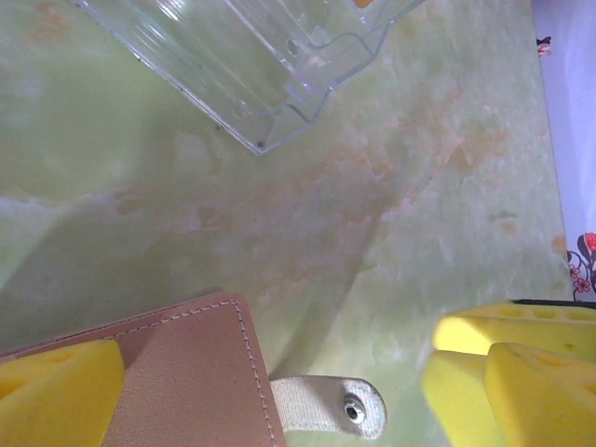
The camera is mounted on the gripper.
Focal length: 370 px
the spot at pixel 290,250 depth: 166 millimeters
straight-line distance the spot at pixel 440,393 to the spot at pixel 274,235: 87 millimeters
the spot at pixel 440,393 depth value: 117 millimeters
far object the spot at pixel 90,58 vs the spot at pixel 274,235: the spot at pixel 274,235
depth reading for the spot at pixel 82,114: 115 millimeters
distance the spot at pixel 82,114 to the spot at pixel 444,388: 144 millimeters
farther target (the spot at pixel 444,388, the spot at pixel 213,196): the spot at pixel 213,196
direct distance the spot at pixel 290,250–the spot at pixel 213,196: 44 millimeters
